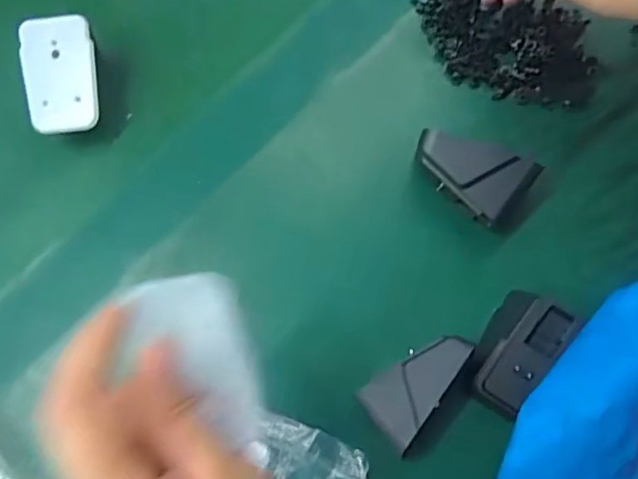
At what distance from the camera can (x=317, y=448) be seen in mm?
300

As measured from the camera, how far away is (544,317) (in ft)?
0.959

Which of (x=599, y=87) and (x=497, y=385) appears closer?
(x=497, y=385)

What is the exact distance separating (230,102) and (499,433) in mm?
262

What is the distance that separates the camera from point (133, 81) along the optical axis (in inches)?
14.67

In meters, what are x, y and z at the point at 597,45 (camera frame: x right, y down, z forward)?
(0.179, -0.124, 0.364)

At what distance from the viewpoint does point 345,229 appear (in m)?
0.359

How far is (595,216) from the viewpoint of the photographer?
339 mm

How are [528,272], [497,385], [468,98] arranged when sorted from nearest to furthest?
[497,385] < [528,272] < [468,98]

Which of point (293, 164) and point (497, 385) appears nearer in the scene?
point (497, 385)

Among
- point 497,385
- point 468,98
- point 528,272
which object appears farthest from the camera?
point 468,98

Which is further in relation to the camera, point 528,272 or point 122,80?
point 122,80

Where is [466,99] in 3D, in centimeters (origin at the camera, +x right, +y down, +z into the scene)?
(9.5, -9.0, 36.2)

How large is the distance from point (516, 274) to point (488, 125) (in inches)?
3.89

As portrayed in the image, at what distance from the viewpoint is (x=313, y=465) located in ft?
0.975

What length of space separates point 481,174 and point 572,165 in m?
0.079

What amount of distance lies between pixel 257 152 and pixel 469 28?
0.533 feet

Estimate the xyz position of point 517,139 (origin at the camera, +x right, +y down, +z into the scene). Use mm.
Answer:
(126, -63, 355)

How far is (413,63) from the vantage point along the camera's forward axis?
0.373m

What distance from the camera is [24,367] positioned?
0.307 metres

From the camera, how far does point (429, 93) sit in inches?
14.39

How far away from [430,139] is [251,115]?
124 mm

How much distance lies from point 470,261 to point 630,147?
0.122 m
